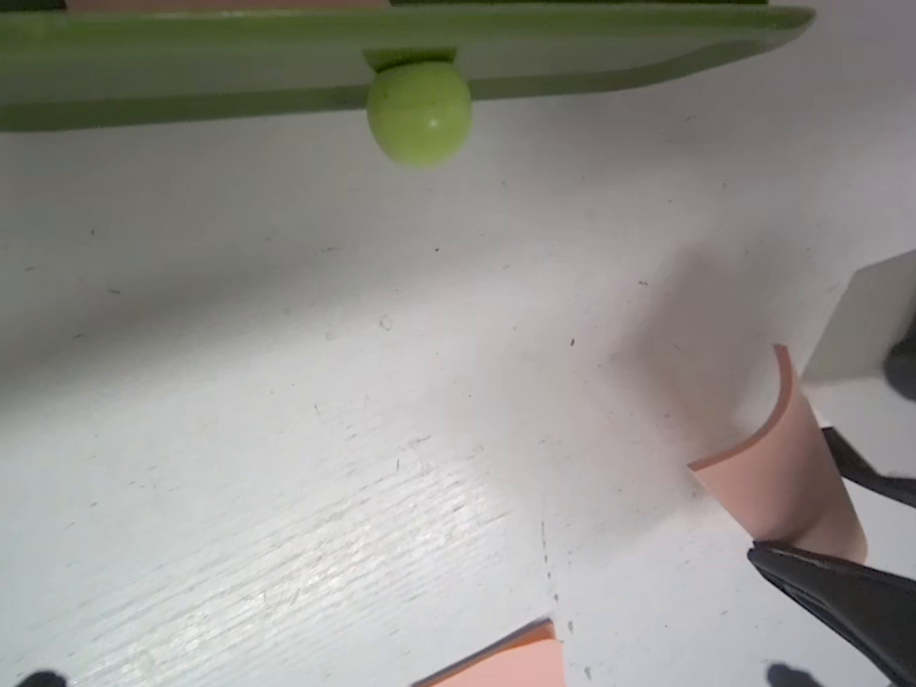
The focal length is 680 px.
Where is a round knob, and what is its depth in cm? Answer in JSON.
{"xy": [420, 95], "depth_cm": 14.7}
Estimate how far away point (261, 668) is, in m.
0.186
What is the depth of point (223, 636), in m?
0.182
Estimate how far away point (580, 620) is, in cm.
23.1
